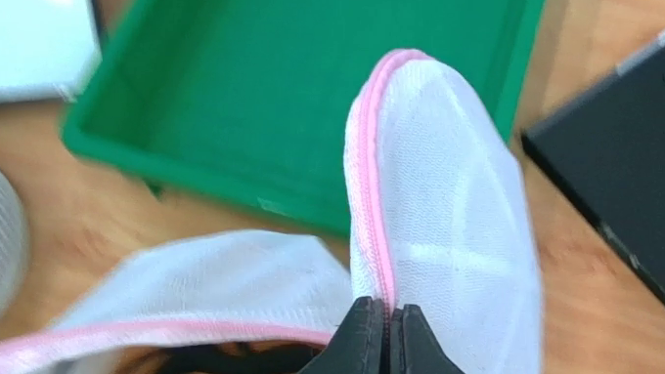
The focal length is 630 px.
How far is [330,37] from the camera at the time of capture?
468mm

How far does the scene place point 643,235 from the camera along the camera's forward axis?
1.234 feet

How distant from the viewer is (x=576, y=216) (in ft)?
1.306

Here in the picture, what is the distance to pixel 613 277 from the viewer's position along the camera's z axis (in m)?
0.379

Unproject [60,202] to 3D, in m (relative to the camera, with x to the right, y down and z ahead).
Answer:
(-0.173, 0.011, 0.421)

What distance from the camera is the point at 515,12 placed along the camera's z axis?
454mm

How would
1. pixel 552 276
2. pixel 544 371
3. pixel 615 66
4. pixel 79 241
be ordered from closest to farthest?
pixel 544 371 < pixel 552 276 < pixel 79 241 < pixel 615 66

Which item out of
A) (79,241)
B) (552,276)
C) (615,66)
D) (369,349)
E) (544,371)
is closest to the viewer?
(369,349)

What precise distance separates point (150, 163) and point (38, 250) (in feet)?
0.359

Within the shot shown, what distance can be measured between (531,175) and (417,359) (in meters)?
0.331

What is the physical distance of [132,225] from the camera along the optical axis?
0.412 m

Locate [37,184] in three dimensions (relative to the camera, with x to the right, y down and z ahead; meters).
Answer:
(-0.189, -0.001, 0.428)

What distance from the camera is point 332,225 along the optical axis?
0.338 metres

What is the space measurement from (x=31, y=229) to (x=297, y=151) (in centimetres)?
17.4

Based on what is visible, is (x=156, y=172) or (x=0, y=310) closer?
(x=156, y=172)

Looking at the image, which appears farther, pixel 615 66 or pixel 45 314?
pixel 615 66

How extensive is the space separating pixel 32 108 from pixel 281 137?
171 mm

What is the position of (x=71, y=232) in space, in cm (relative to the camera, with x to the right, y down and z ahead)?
(-16.2, 3.0, 41.1)

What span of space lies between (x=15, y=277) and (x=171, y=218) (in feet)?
0.316

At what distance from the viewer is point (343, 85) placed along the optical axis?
449 mm

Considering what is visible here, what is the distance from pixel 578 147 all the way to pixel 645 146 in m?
0.046

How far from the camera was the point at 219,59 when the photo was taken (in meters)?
0.464
